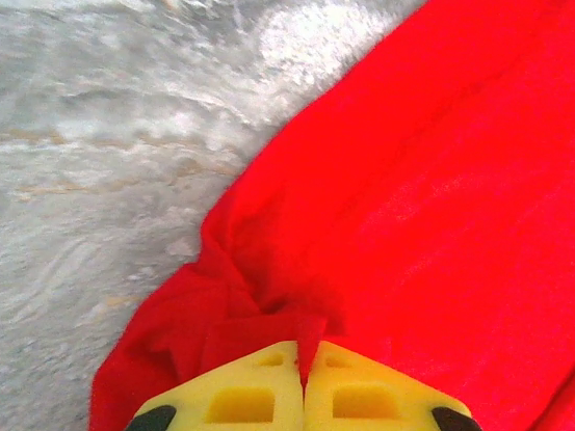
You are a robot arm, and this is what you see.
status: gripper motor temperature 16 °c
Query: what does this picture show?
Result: a pair of yellow gripper fingers is pinching a bright red piece of fabric that's lying on a grey, stone-like surface.
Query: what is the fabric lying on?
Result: a grey, marbled surface
Query: For this image, is the camera closer to the surface at column 549, row 382 or not, when compared with the surface at column 134, row 177? (Y/N)
Result: N
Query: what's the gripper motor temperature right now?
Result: 16 °c
Query: Is the bright red cloth shirt seen at column 459, row 170 nearer than 100 millimetres to the camera or not? (Y/N)
Result: N
Query: What distance separates the surface at column 456, row 361 from the camera, in mm? No need to be exact. Say it as you would aloud.
Result: two hundred seven millimetres
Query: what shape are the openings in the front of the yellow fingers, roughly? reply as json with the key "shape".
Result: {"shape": "four-sided"}
